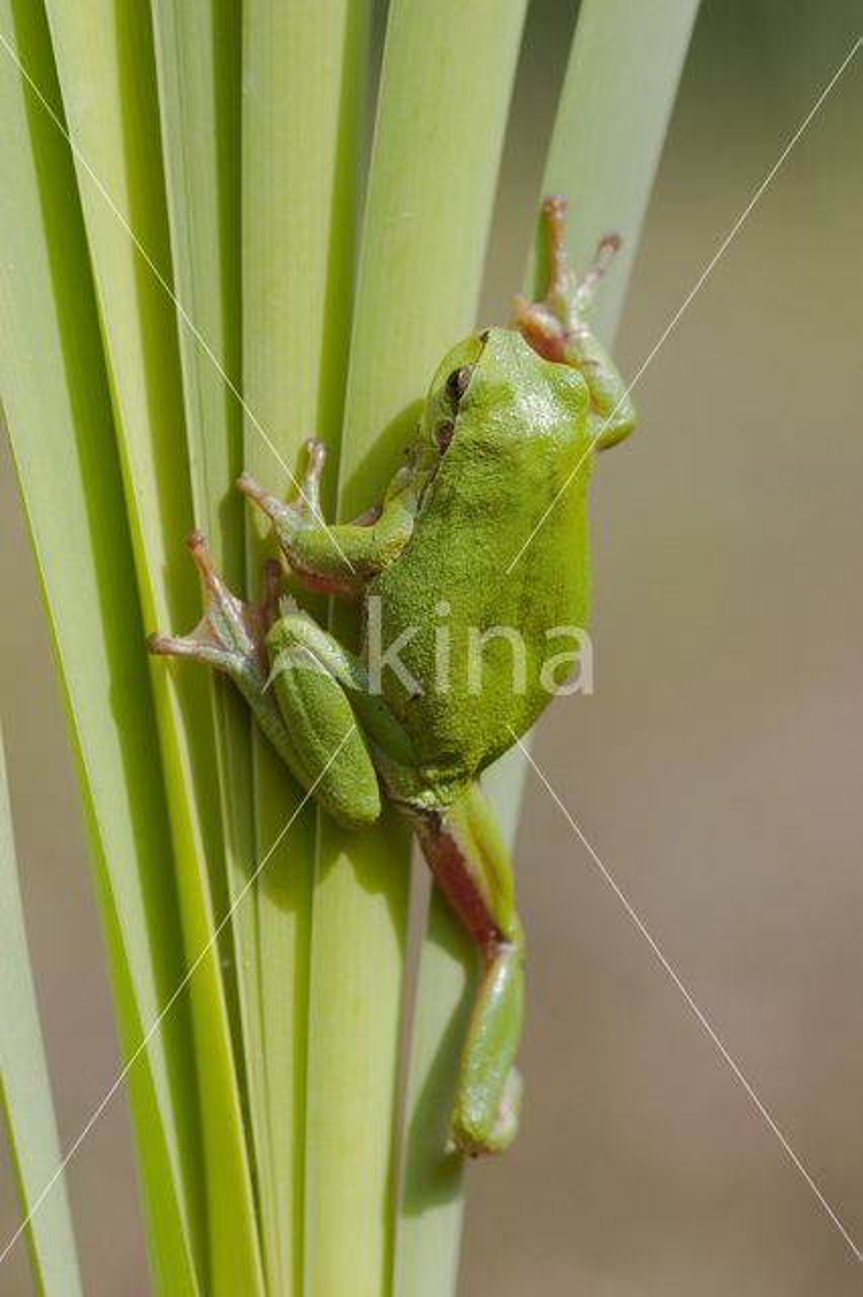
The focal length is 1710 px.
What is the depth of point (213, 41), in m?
0.109
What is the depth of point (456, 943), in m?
0.137
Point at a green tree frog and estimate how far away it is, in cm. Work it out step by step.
Location: (426, 586)
Opposite edges: (458, 1146), (556, 197)
Size in the image = √((556 - 458)² + (1146 - 197)²) = 954 px
True size ≈ 7.6 cm
Distance from the camera = focal length × true size / size in the image = 1710 × 7.6 / 954 = 13.6 cm
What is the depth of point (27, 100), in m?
0.106
